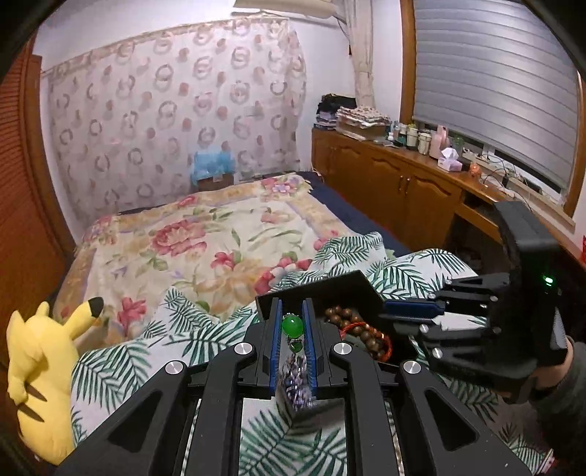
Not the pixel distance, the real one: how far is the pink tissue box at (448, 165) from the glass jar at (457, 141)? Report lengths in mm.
Just about 323 millimeters.
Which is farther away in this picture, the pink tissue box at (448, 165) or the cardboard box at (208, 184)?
The cardboard box is the farther one.
